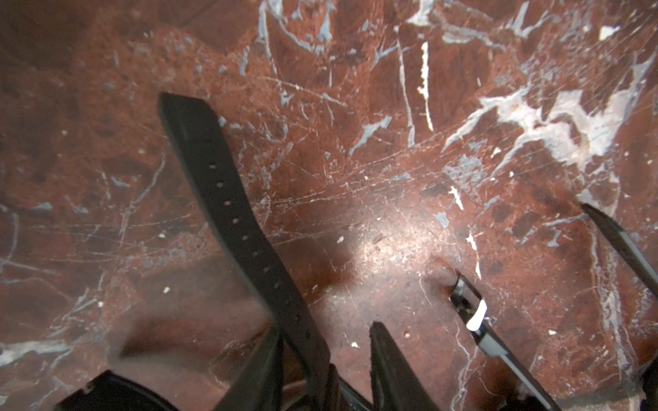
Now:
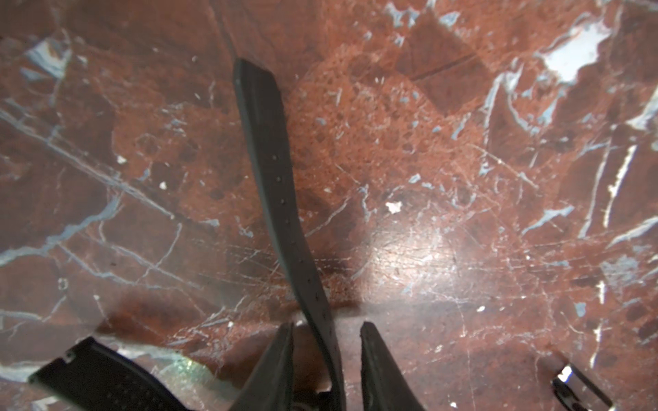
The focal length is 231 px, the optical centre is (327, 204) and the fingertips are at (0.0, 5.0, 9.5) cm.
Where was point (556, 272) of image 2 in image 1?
[401, 186]
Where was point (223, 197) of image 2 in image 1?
[45, 180]
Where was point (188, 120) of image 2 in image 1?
out of view
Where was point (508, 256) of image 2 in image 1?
[345, 180]
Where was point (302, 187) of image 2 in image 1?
[116, 153]
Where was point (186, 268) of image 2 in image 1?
[36, 256]
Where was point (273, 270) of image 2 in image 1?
[120, 241]
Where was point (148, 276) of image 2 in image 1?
[4, 272]
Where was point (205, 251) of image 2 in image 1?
[48, 236]
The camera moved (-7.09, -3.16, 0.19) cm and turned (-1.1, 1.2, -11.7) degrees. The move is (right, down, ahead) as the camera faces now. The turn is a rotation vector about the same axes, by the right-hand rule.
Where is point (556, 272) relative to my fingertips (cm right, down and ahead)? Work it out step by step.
Same point in image 1: (401, 186)
Lens distortion: small
Corrected for the turn = (401, 186) rotated by (1.1, -1.2, 11.7) degrees = (398, 197)
Parallax in x = 398 - 556 = -158 px
Pixels from centre = 398 - 327 = 71 px
Depth = (focal length * move right - pixels from centre * move ahead) / parallax = (231 * (-7.09) - 71 * 0.19) / (-158) = (-1637.79 - 13.49) / (-158) = -1651.28 / (-158) = 10.5 cm
Right of the camera ~ 10.4 cm
Down from the camera ~ 2.9 cm
Offset = (right, down, depth) - fingertips = (10.4, 2.9, 10.5) - (0.0, 5.0, 9.5) = (10.4, -2.1, 1.0) cm
Between the fingers? no
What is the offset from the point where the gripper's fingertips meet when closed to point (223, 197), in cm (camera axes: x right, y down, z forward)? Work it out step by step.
Same point in image 1: (45, 180)
Lens distortion: small
Corrected for the turn = (45, 180) rotated by (1.1, -1.2, 11.7) degrees = (43, 116)
Parallax in x = 43 - 223 = -180 px
Pixels from centre = 43 - 327 = -284 px
Depth = (focal length * move right - pixels from centre * move ahead) / parallax = (231 * (-7.09) - (-284) * 0.19) / (-180) = (-1637.79 - (-53.96)) / (-180) = -1583.83 / (-180) = 8.8 cm
Right of the camera = (x - centre x) * depth / focal length = (223 - 327) * 8.8 / 231 = -4.0 cm
Down from the camera = (y - centre y) * depth / focal length = (197 - 204) * 8.8 / 231 = -0.3 cm
Offset = (right, down, depth) - fingertips = (-4.0, -0.3, 8.8) - (0.0, 5.0, 9.5) = (-4.0, -5.3, -0.7) cm
Between the fingers? no
